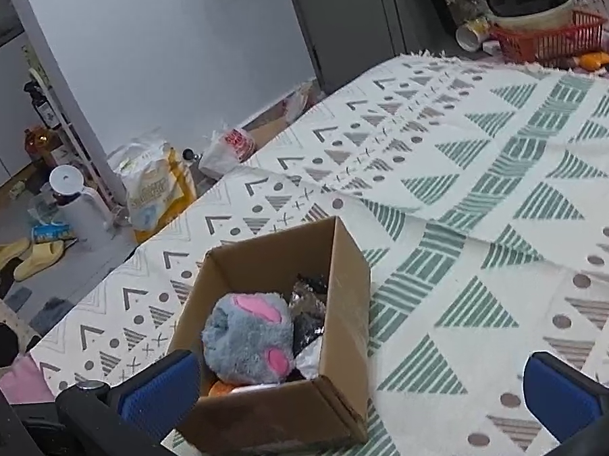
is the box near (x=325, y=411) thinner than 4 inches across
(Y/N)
N.
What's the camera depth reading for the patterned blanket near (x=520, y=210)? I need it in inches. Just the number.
21.3
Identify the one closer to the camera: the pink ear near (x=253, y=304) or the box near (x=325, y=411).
box
